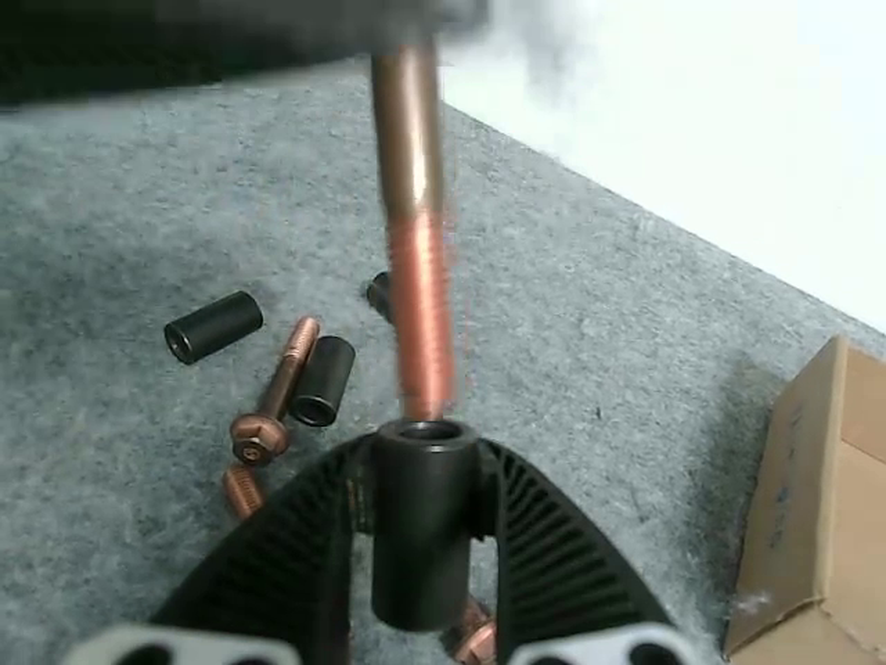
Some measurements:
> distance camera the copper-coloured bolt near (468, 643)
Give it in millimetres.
183 millimeters.
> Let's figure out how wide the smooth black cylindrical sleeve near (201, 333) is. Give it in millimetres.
18 millimeters.
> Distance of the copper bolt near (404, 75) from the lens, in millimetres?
82 millimeters.
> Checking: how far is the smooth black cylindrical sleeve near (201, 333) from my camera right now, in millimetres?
241 millimeters.
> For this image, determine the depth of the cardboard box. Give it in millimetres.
192 millimeters.
